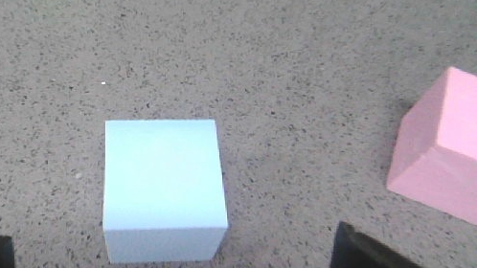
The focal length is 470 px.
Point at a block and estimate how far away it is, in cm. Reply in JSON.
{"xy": [165, 201], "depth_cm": 23.0}
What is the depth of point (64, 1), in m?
0.372
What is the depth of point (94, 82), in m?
0.336
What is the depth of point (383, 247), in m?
0.091
